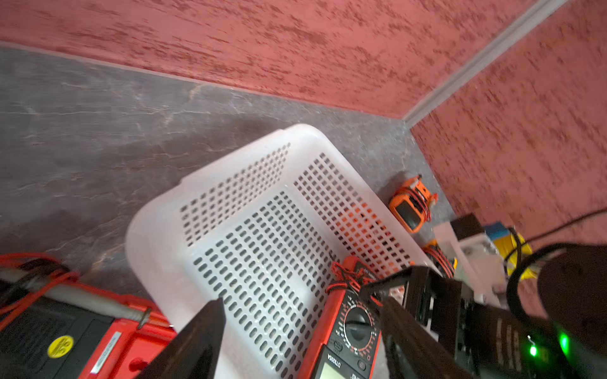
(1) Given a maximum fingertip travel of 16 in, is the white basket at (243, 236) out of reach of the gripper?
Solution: no
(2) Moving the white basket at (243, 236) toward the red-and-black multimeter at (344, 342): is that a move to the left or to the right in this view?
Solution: right
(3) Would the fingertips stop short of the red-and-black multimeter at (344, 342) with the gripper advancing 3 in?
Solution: yes
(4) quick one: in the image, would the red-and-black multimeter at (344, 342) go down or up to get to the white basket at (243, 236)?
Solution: up
